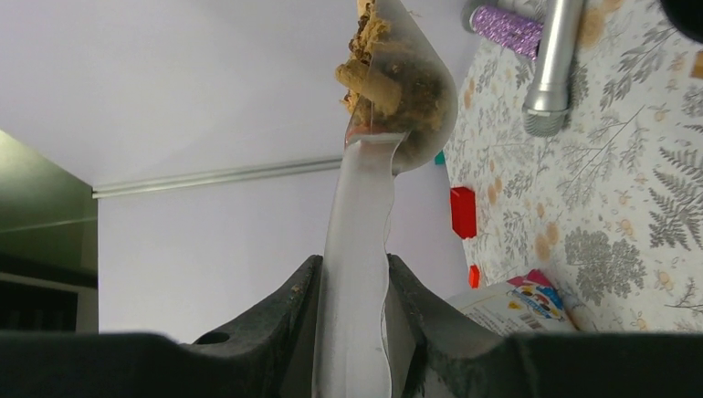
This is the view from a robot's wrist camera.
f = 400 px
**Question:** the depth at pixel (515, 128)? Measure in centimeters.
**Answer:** 59.0

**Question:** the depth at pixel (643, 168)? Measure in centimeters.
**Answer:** 34.8

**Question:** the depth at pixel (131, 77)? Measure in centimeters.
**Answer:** 67.5

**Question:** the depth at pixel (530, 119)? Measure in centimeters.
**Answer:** 45.1

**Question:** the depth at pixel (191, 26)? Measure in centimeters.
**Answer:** 59.5

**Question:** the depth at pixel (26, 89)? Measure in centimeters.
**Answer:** 66.8

